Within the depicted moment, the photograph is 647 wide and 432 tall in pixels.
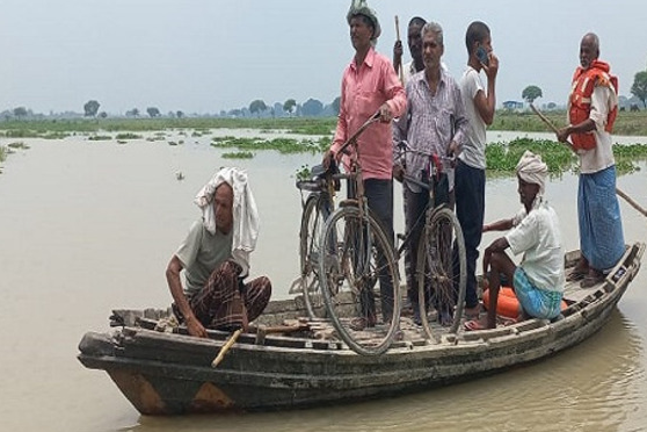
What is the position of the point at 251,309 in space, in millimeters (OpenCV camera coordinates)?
(-447, 578, 5032)

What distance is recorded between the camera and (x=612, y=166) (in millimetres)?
7075

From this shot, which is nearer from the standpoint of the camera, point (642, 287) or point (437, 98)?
point (437, 98)

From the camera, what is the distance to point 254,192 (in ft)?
65.0

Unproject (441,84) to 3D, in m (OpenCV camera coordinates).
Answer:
(0.85, -0.95, 5.80)

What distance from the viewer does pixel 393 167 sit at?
591 centimetres

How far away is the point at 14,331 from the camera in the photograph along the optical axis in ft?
25.0

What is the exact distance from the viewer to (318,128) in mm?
67074

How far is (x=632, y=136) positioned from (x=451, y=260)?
120 ft

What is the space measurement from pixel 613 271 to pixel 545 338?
5.35 feet

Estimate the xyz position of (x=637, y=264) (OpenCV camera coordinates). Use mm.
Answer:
(2779, 425, 7023)

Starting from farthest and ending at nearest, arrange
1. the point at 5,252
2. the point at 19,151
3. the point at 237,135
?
1. the point at 237,135
2. the point at 19,151
3. the point at 5,252

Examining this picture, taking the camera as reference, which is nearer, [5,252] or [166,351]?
[166,351]

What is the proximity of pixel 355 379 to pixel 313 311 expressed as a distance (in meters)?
1.17

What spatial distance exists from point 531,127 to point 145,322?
52.5m

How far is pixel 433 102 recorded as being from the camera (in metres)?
5.84

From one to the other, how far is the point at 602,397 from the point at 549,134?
44.5m

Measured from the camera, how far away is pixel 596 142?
22.4ft

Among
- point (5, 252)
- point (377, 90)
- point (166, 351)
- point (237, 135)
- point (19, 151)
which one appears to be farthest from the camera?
point (237, 135)

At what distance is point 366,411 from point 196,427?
1.04 metres

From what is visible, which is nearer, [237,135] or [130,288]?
[130,288]

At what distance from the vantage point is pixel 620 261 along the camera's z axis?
7.08 metres

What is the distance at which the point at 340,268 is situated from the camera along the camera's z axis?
569cm
